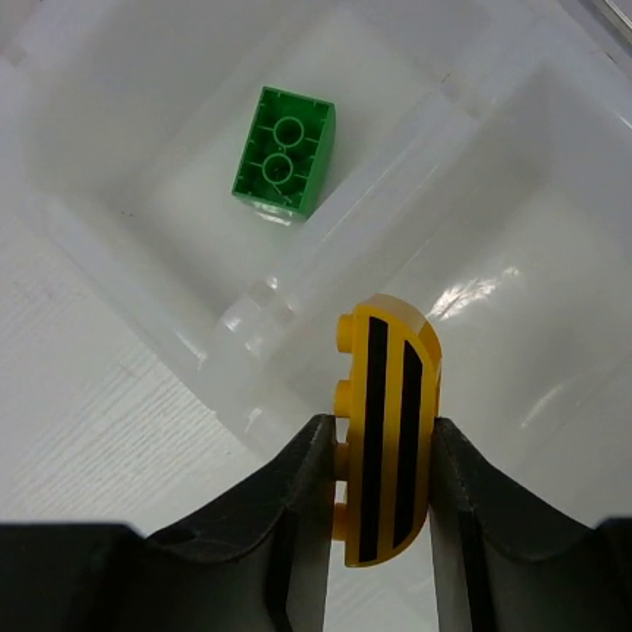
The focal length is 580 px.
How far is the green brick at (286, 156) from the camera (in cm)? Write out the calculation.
Physical size ≈ 5.0 cm
Opposite edges: (270, 212), (303, 97)
Size in the image = √((303 − 270)² + (212 − 97)²) = 120 px
Depth = focal length × physical size ÷ size in the image = 580 × 5.0 ÷ 120 = 24.2 cm
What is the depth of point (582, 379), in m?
0.249
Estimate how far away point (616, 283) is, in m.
0.247
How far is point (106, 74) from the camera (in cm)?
21.1
